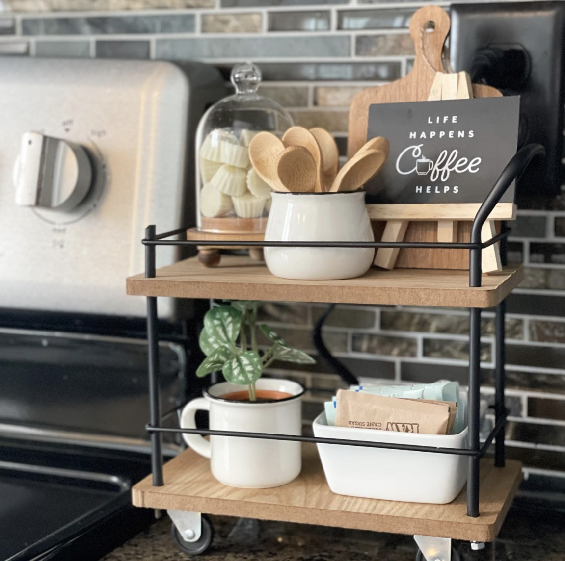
please estimate depth for pixel x=531, y=219
Measure in cm. Answer in a sentence.

The depth is 91.3 centimeters.

Give the depth of the two-tier wooden organizer relative to the camera. Measure in cm. Answer in a sentence.

It's about 81.2 centimeters away.

is the camera less than 60 centimeters away from the bundle of wooden utensils
Yes or no?

no

Checking: how far is the small wooden easel stand from my camera right now, in cm? Tell me briefly.

Around 80.2 centimeters.

Let me check the distance from the two-tier wooden organizer at x=310, y=483 to the glass cloche at x=230, y=157. Measure in cm. Tell me briefly.

Just about 22.9 centimeters.

What depth does the camera see the glass cloche at, in cm? Tell me briefly.

Approximately 83.4 centimeters.

